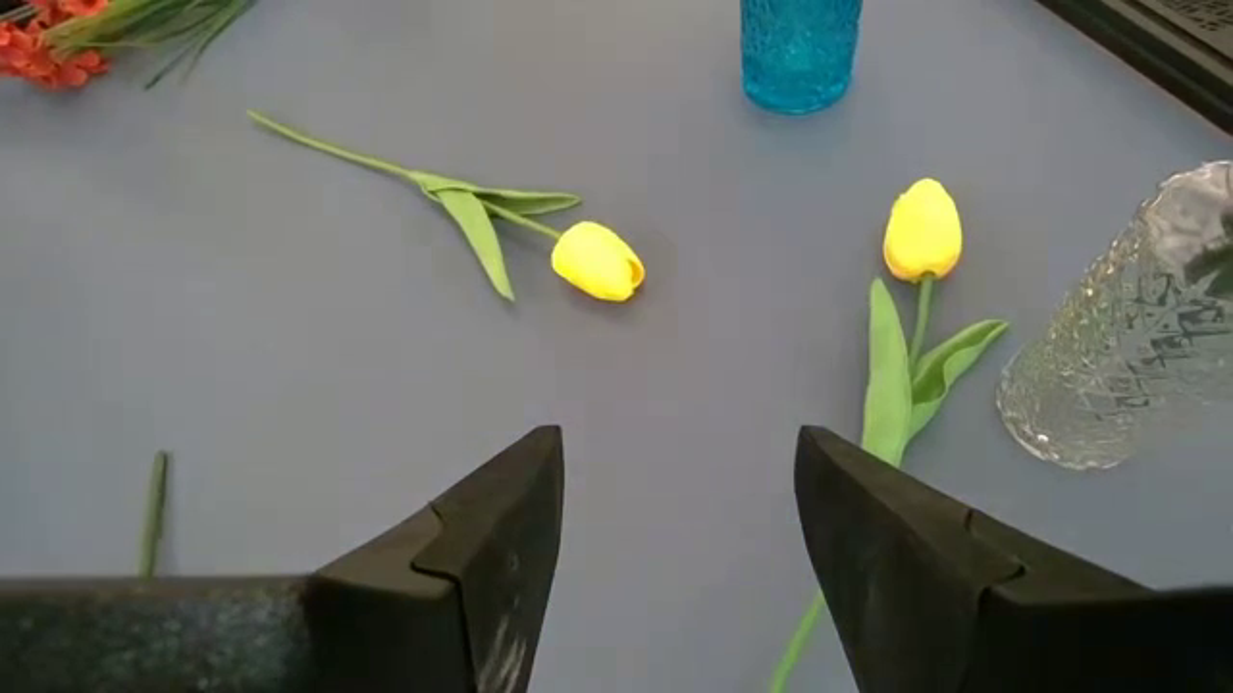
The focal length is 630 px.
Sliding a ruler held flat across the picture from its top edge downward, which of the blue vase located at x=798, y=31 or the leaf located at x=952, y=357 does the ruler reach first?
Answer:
the blue vase
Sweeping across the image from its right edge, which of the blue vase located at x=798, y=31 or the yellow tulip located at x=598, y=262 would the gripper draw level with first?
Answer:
the blue vase
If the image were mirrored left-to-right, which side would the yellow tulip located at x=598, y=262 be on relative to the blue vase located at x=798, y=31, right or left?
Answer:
right
